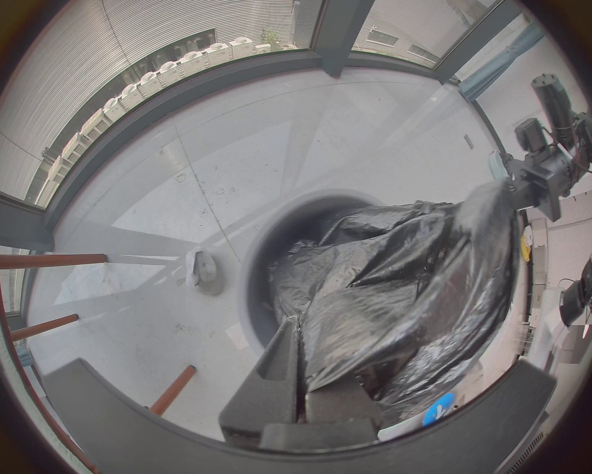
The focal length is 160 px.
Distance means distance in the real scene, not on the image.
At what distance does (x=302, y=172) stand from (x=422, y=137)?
64.3cm

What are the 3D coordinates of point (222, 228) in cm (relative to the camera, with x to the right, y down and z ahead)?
(-18.1, -2.0, 36.9)

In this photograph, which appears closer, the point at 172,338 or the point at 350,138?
the point at 172,338

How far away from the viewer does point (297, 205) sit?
16.0 centimetres

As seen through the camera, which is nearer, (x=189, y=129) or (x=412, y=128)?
(x=189, y=129)

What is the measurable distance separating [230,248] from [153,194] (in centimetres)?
27.5

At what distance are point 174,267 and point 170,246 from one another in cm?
5.3

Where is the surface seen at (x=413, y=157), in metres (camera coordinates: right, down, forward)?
(0.464, -0.315, 0.511)

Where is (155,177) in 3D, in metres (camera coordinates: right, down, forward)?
(-0.399, -0.169, 0.344)

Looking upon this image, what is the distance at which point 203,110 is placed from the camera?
388mm

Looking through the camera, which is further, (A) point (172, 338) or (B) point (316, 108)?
(B) point (316, 108)

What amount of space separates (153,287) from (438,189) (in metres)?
1.046

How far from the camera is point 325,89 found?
47.7 centimetres

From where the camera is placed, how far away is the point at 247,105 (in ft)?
1.364

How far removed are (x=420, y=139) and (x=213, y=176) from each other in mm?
847

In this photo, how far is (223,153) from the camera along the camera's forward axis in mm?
387

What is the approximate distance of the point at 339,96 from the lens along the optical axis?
1.584 feet

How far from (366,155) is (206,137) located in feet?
1.633

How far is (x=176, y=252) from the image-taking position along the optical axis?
34.1 cm

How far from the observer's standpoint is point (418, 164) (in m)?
0.513

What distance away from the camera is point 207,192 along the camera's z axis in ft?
1.215
